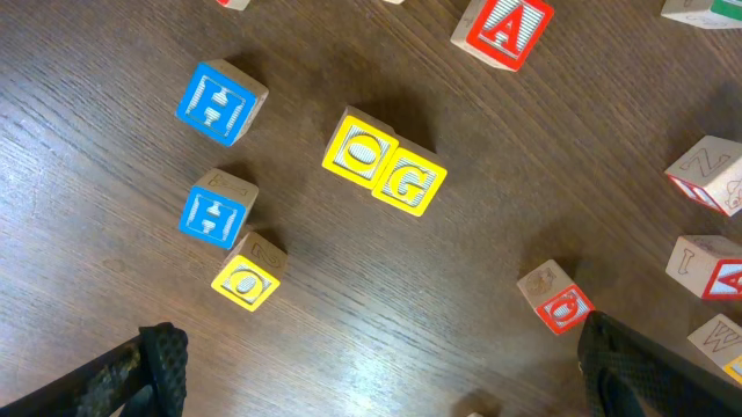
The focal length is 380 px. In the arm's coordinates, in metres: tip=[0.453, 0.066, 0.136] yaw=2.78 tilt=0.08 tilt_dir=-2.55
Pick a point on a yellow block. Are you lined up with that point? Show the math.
Yellow block: at (410, 180)
Where the gripper would land: (360, 189)
Gap right in the picture ≈ 0.027 m
Gap up in the picture ≈ 0.005 m
Picture right, in the arm's axes = (cos(yaw), sin(yaw)) = (cos(2.78), sin(2.78)) = (-0.935, 0.354)
Picture up, in the arm's axes = (-sin(yaw), cos(yaw)) = (-0.354, -0.935)
Move = gap right × picture right + gap up × picture up = 0.027 × (-0.935, 0.354) + 0.005 × (-0.354, -0.935) = (-0.027, 0.005) m
New position = tip + move = (0.453, 0.066) + (-0.027, 0.005) = (0.426, 0.071) m
Length of the move = √((-0.027)² + 0.005²) = 0.027 m
Lined up (within 0.02 m)? 0.027 ≥ 0.02, so no
